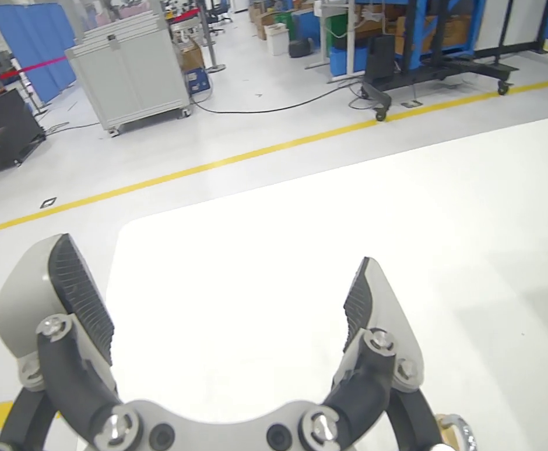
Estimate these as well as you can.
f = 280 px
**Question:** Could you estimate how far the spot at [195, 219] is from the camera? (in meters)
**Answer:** Around 0.458m.

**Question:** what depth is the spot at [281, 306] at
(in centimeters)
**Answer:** Approximately 32.4cm.

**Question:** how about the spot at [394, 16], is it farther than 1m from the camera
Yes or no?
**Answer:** yes

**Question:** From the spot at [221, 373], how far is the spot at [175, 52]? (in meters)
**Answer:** Straight line: 3.272m.

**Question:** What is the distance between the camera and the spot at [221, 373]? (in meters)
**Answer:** 0.270m.

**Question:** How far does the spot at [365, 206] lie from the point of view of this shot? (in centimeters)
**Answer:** It's about 43.9cm away.

